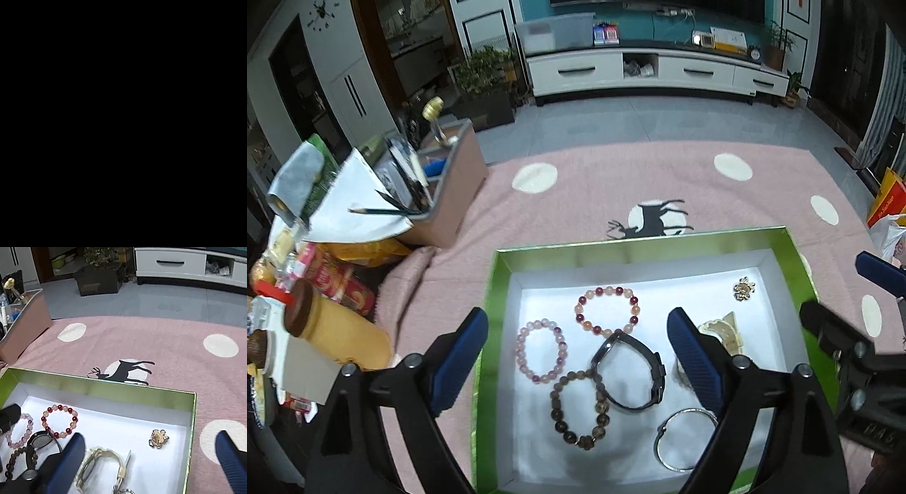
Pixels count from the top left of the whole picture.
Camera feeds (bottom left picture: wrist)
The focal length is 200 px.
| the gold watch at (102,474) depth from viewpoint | 0.212 m |
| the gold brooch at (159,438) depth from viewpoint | 0.231 m |
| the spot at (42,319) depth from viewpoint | 0.454 m |
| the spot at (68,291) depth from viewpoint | 1.891 m |
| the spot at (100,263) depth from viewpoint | 1.676 m |
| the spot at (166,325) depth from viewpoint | 0.407 m |
